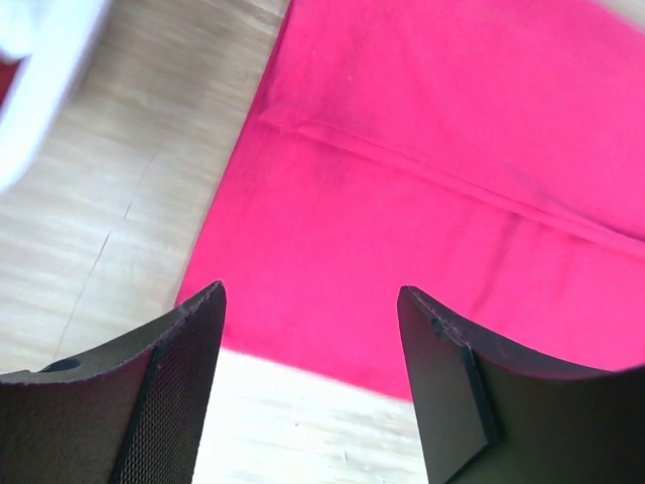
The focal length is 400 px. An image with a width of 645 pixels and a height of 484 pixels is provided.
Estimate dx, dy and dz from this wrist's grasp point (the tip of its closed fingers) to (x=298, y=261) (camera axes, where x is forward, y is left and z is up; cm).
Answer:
(11.6, 1.3, 0.7)

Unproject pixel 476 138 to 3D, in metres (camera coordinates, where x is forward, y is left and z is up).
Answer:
(0.260, -0.101, 0.070)

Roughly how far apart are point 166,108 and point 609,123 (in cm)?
29.4

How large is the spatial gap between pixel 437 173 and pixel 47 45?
0.703 feet

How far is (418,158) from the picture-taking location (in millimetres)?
257

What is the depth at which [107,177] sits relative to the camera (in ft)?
0.771

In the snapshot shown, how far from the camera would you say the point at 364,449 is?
0.315m

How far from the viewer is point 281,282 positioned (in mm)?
268

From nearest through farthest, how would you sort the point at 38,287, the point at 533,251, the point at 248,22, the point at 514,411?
the point at 514,411 → the point at 248,22 → the point at 38,287 → the point at 533,251

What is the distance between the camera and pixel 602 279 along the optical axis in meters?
0.304

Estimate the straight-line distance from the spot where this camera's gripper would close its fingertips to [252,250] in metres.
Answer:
0.119

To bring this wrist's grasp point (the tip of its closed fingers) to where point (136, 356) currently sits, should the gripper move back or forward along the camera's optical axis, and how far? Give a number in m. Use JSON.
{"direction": "back", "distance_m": 0.069}

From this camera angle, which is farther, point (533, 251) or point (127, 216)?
point (533, 251)

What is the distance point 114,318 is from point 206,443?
117 millimetres

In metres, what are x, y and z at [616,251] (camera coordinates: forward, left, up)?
(0.298, -0.223, -0.006)

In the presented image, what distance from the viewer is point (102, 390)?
0.063 m

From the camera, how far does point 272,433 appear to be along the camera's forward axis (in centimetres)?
29.9

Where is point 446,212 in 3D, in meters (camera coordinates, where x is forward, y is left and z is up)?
(0.271, -0.085, 0.022)

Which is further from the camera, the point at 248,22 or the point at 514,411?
the point at 248,22

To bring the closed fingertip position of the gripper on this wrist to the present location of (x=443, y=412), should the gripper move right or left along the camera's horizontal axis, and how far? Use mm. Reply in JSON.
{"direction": "right", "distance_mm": 33}

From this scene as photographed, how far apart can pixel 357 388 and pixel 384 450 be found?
2.55 inches

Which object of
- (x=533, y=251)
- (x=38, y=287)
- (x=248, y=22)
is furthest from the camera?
(x=533, y=251)

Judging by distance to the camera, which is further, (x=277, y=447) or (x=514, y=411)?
(x=277, y=447)

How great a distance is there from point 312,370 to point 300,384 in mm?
15

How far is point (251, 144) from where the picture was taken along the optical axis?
24.1 centimetres

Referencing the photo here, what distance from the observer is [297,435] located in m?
0.302

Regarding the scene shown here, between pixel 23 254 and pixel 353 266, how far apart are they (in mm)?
207
